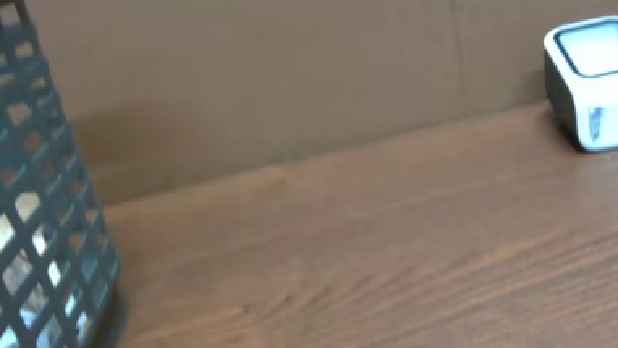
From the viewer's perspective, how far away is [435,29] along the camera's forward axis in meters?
0.590

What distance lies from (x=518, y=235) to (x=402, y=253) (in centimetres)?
9.2

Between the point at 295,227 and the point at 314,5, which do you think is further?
the point at 314,5

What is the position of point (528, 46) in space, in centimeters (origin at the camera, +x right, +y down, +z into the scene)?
(25.1, -14.6, 59.6)

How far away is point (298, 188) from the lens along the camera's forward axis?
0.572 meters

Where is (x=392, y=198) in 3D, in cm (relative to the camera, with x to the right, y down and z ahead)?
(8.0, 2.4, 49.8)

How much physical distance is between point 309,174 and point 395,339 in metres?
0.287

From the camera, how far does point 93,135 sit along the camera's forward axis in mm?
643

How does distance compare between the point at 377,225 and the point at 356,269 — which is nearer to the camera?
the point at 356,269

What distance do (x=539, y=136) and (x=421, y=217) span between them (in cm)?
17.7

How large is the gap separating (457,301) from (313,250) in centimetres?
14.5

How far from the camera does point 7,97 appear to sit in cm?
31.1

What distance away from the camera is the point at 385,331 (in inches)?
13.56

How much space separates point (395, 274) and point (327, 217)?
0.119 metres

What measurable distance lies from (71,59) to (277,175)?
261mm

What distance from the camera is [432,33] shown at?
23.27 inches

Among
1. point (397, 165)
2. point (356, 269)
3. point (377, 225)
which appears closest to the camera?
point (356, 269)

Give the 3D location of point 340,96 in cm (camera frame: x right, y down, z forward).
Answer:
(3.8, -9.0, 62.1)

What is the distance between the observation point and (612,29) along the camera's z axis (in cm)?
50.8

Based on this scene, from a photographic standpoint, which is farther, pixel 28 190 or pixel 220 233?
pixel 220 233

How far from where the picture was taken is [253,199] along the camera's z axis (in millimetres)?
575

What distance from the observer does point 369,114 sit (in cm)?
63.0

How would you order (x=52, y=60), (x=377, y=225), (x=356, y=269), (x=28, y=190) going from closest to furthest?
(x=28, y=190) < (x=356, y=269) < (x=377, y=225) < (x=52, y=60)
